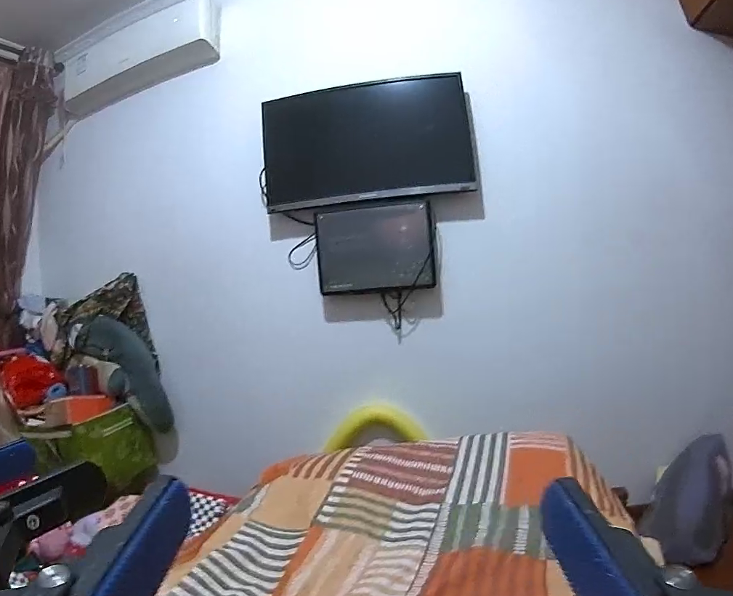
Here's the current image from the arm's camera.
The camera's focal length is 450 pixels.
farther from lens, the surface at x=288, y=50 or the surface at x=51, y=207:
The surface at x=51, y=207
closest to lens, the surface at x=500, y=591 or the surface at x=588, y=121:
The surface at x=500, y=591
the surface at x=272, y=123 depth from viewpoint:
1.53 meters
the surface at x=288, y=50 ↔ the surface at x=51, y=207 distance:
1.39 meters
the surface at x=202, y=156 observed depth:
1.67 meters
the surface at x=112, y=25 range from camera:
1.69 meters
the surface at x=112, y=25 to the surface at x=202, y=156 dist:
1.03 meters
